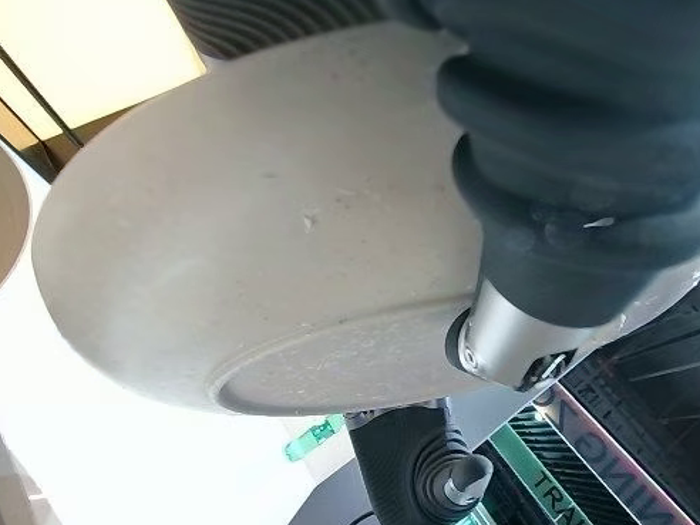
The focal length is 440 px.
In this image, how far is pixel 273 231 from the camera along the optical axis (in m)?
0.101

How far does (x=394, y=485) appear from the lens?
0.282 meters

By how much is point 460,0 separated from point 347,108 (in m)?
0.031

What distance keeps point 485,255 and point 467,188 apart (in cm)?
1.8

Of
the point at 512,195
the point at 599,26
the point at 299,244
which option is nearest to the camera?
the point at 599,26

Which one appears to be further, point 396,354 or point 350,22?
point 396,354

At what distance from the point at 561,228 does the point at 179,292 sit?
3.51 inches

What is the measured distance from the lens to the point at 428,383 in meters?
0.184

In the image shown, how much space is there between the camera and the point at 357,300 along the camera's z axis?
0.114 meters

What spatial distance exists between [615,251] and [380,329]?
70mm

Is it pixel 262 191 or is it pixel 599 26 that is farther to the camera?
pixel 262 191

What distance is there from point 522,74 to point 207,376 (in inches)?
4.79

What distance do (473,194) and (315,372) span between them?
99 millimetres

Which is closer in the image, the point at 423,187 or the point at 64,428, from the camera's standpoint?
the point at 423,187

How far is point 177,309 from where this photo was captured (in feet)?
0.386

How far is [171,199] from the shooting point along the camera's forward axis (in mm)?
98

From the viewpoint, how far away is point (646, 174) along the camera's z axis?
0.059 meters

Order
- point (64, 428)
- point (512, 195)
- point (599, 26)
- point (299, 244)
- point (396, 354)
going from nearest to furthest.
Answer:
1. point (599, 26)
2. point (512, 195)
3. point (299, 244)
4. point (396, 354)
5. point (64, 428)

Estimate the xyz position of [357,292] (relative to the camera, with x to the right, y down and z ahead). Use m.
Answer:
(0.002, 0.008, 0.112)

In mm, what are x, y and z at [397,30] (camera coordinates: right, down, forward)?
(7, -35, 68)

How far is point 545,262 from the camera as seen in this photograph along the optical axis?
7.5 centimetres

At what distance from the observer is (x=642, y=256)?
70mm

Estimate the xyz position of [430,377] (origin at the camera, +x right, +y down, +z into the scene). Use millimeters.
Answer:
(32, 46, 175)
